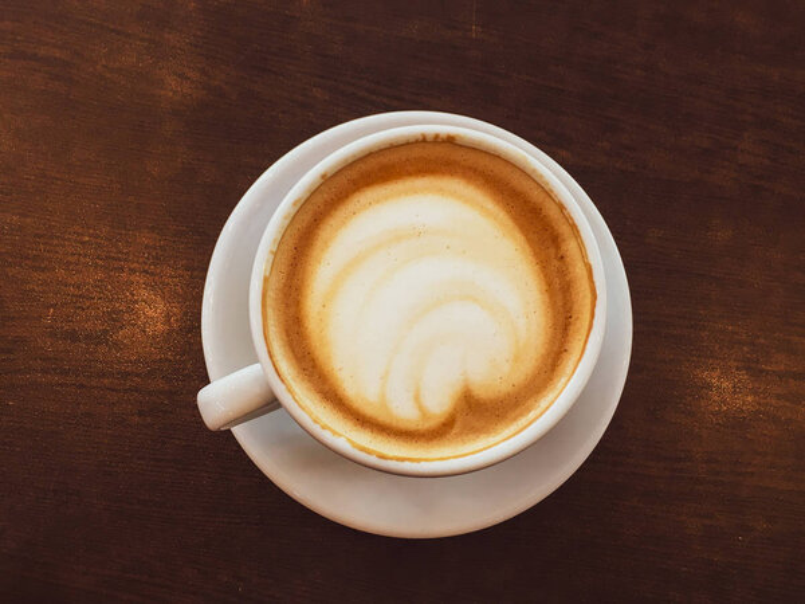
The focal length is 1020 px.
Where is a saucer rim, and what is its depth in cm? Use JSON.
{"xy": [596, 228], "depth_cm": 33.4}
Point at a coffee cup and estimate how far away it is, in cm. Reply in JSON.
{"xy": [451, 275], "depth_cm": 32.0}
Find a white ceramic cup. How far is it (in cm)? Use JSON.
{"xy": [274, 392], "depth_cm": 30.9}
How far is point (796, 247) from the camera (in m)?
0.372
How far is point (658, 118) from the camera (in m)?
0.374
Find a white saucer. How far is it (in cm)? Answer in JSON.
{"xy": [362, 482], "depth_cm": 33.5}
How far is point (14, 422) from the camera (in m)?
0.366
